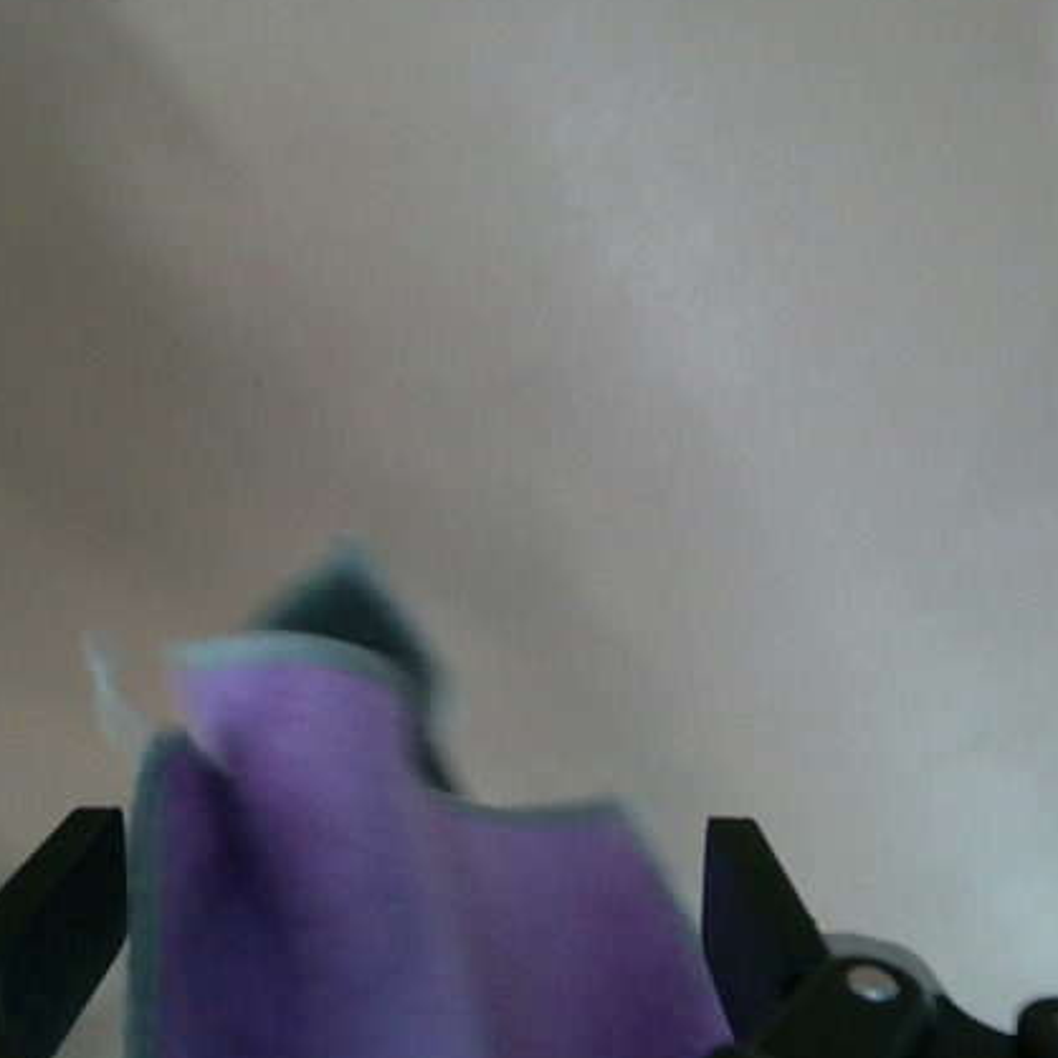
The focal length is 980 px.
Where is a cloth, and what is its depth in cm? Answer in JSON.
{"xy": [350, 930], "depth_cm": 14.4}
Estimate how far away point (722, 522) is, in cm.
56.0
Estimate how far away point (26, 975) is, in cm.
12.0
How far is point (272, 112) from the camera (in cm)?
39.3
